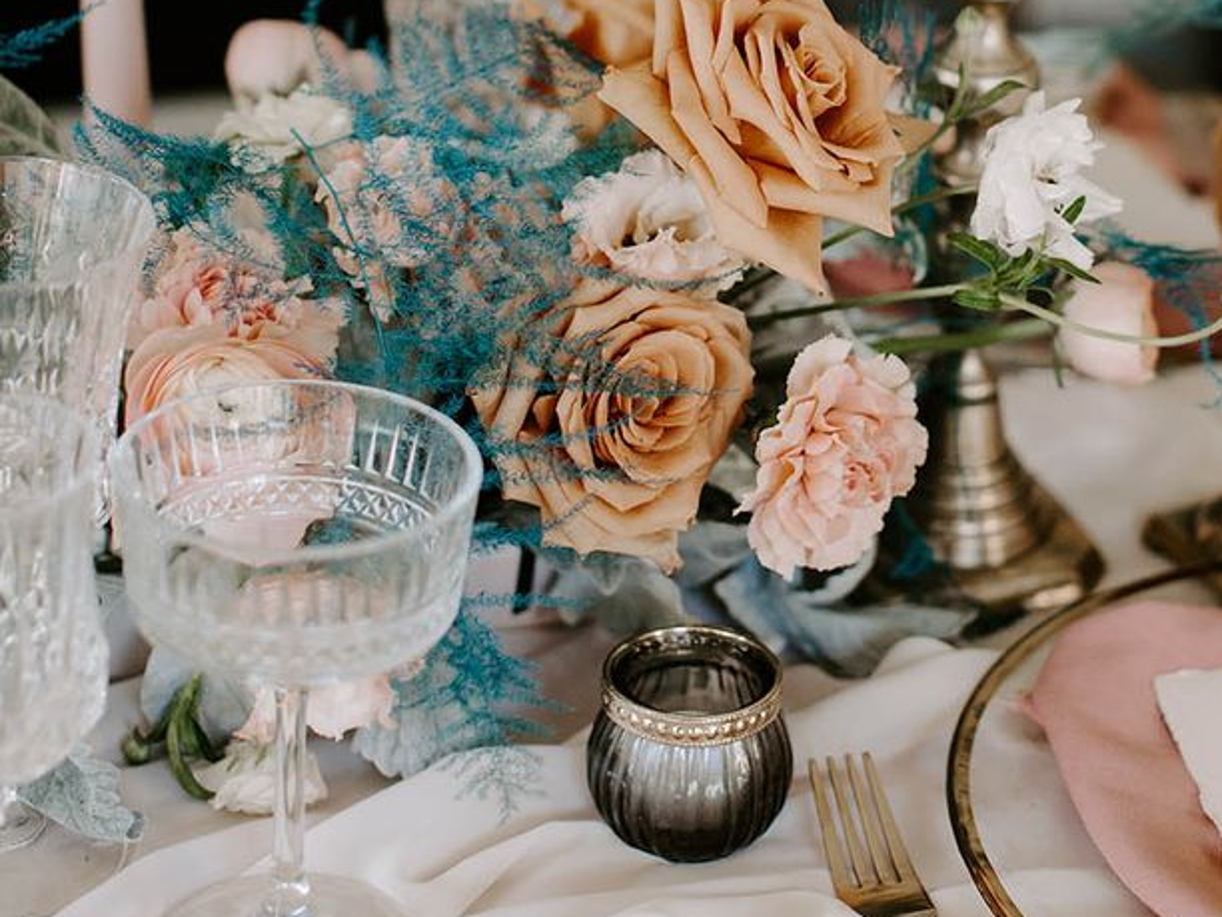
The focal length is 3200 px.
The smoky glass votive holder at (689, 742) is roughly 6.3 cm across.
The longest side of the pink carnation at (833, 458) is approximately 6.5 cm.
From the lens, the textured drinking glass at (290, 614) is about 76.1 cm away.
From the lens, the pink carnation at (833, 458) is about 87.0 cm away.
